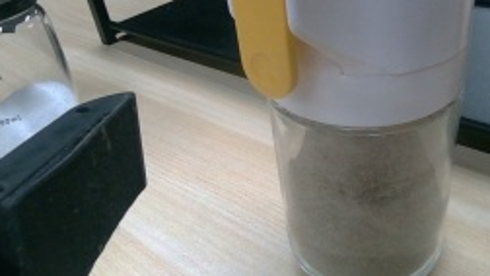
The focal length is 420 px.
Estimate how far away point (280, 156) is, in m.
0.142
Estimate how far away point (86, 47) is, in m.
0.409
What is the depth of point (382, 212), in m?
0.136
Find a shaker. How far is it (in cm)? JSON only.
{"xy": [370, 100], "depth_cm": 11.1}
